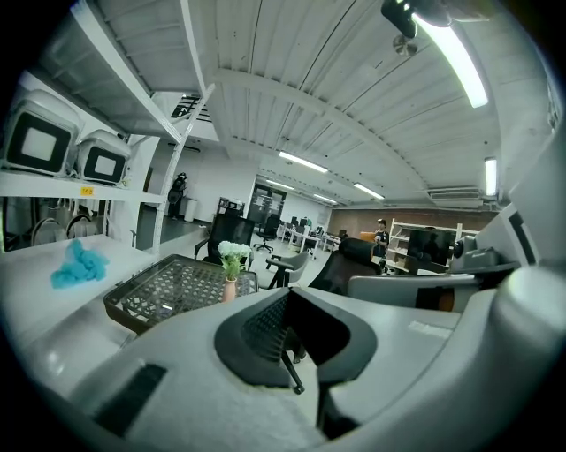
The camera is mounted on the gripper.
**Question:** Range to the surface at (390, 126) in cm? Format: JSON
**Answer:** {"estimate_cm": 153}

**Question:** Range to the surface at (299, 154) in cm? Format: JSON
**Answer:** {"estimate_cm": 341}

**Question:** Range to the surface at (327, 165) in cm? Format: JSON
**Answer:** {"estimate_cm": 352}

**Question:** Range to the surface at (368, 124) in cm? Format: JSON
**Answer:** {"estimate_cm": 170}

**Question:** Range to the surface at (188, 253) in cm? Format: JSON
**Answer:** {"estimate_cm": 222}

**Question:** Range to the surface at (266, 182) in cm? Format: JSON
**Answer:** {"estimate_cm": 511}

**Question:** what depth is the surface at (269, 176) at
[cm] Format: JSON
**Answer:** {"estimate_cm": 501}

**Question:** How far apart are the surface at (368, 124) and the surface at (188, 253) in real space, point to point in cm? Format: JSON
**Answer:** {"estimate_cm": 397}

